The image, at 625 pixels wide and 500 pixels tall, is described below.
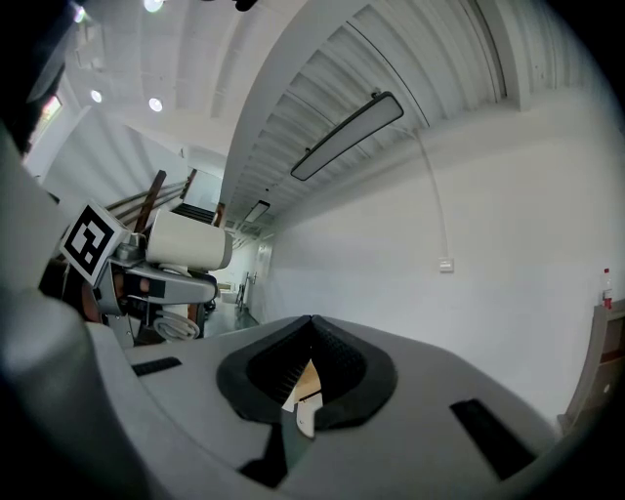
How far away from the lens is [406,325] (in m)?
0.772

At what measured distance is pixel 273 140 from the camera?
131.7 cm

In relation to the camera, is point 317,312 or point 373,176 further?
point 317,312

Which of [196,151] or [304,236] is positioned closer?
[304,236]

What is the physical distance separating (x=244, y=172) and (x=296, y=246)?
1.319 m

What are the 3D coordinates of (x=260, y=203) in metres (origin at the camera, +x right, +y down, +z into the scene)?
(-0.824, -0.655, 2.136)

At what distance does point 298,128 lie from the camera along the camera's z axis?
117.3 centimetres

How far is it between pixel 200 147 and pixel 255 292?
14.225 ft

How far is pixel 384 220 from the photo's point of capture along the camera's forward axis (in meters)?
1.102

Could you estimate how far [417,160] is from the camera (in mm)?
935

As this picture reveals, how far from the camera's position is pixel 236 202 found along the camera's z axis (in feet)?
9.240

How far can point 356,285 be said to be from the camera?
1.167 meters

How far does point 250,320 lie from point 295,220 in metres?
2.433

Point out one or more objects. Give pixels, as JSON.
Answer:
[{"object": "coiled cord", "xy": [176, 328]}]

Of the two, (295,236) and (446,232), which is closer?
(446,232)

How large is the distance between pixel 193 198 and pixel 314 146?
4.922 metres

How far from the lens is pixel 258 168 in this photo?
1.772m

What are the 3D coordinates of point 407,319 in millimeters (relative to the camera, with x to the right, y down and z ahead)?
(582, 458, 780)
